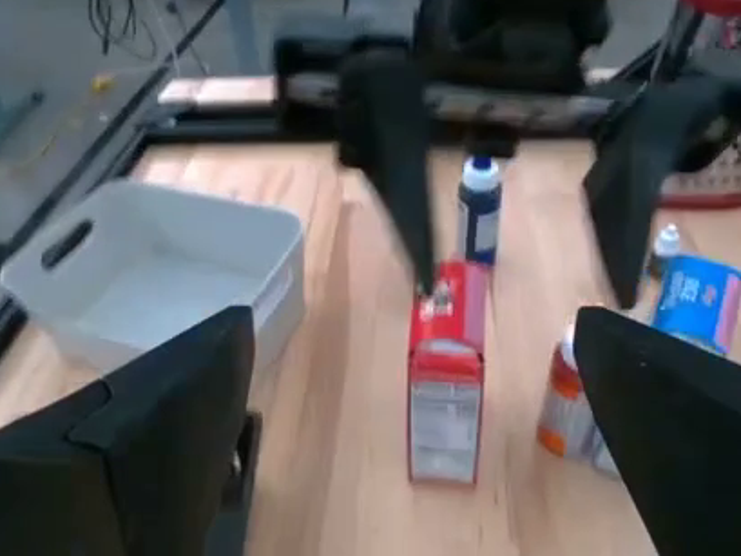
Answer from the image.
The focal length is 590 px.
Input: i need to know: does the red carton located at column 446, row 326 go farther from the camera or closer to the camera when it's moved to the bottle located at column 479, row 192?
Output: farther
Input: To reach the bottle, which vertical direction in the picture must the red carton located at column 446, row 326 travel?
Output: up
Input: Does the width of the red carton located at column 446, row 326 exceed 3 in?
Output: no
